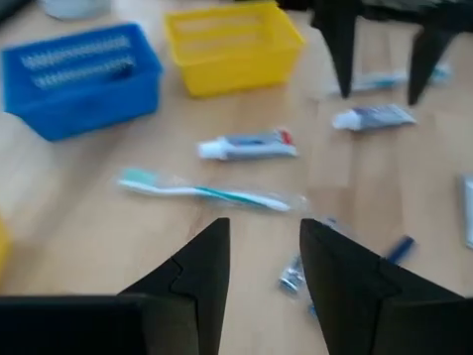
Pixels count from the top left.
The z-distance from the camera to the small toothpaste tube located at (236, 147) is 32 cm.
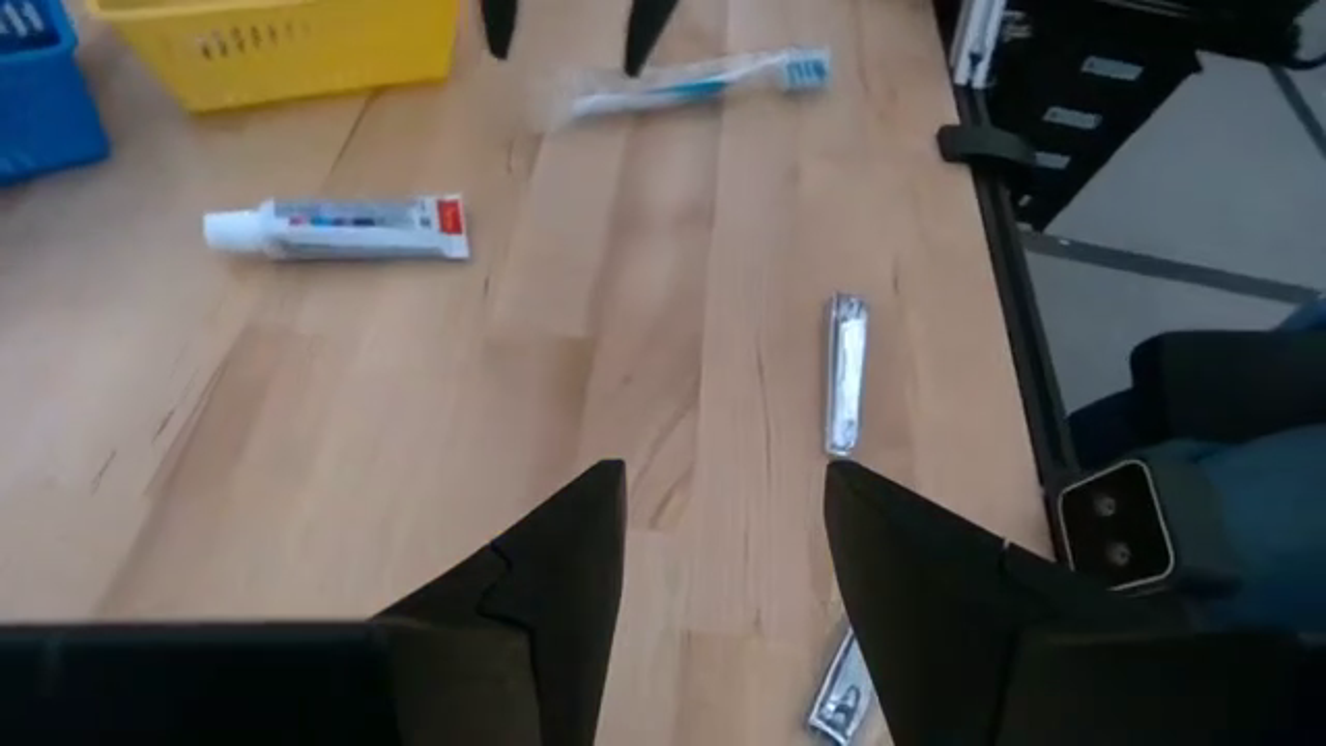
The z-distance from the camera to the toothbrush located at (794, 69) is 39 cm.
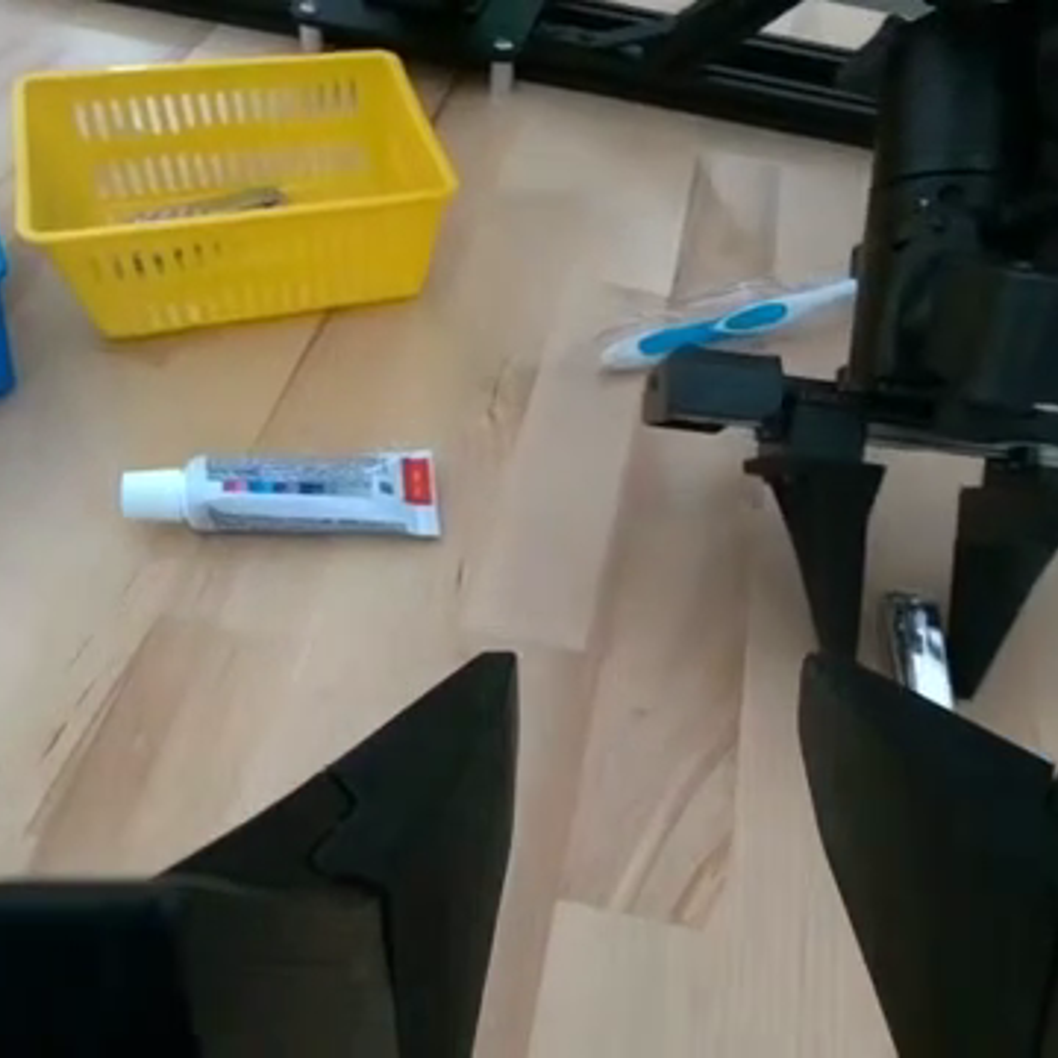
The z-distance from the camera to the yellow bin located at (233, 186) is 43 cm.
